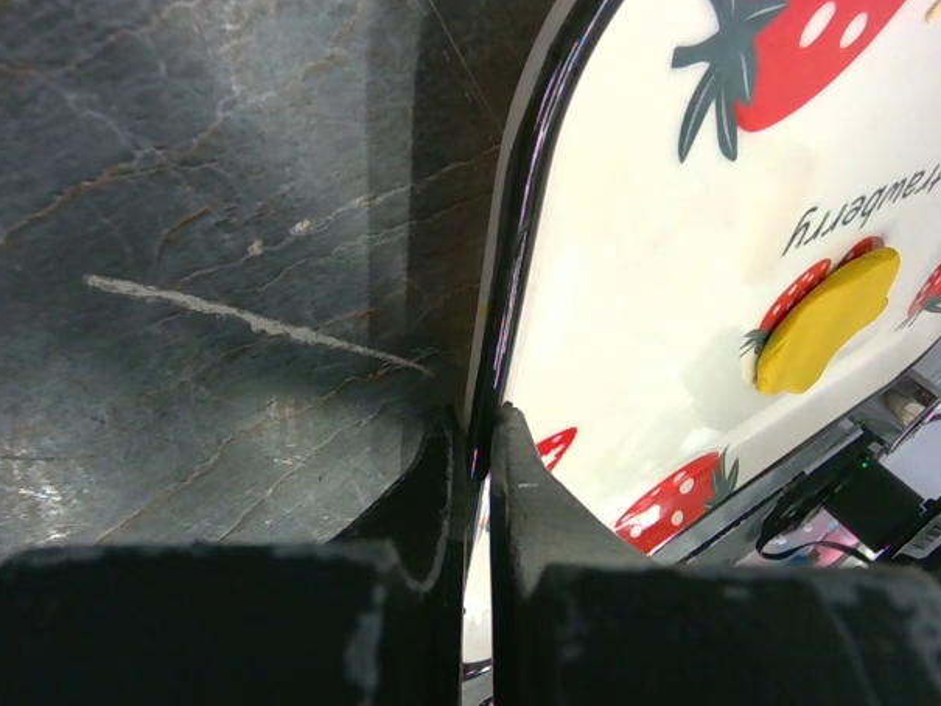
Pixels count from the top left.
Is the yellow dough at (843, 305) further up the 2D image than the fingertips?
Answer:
Yes.
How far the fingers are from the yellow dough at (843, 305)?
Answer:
~174 mm.
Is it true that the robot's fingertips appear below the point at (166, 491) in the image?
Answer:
No.
